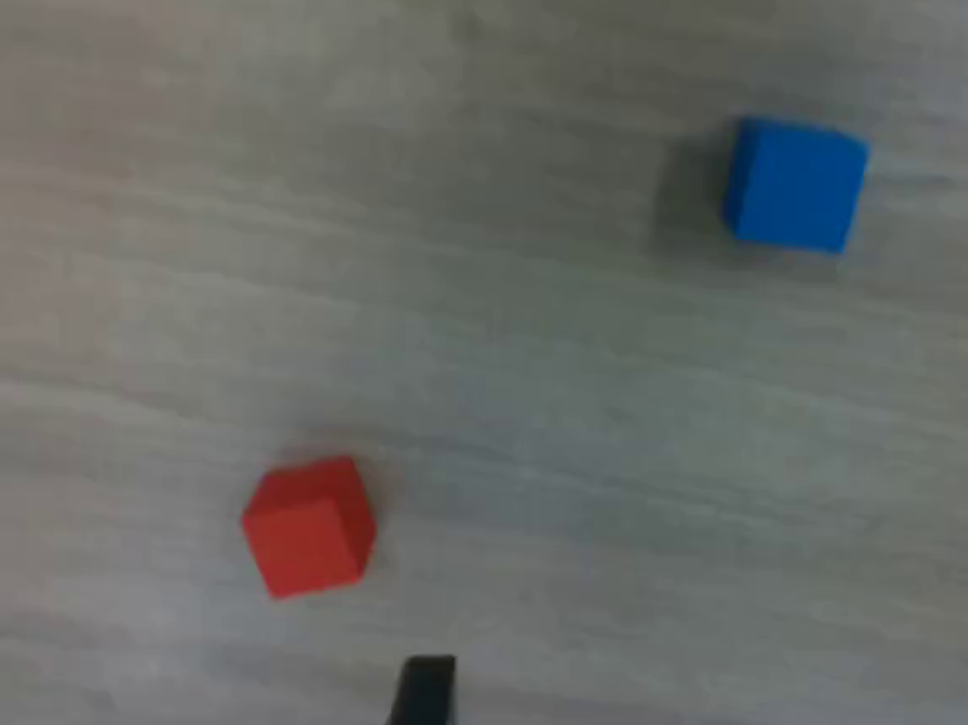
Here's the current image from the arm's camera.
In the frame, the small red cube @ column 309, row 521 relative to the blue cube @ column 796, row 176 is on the left.
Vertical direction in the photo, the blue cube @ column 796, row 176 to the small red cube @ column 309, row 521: down.
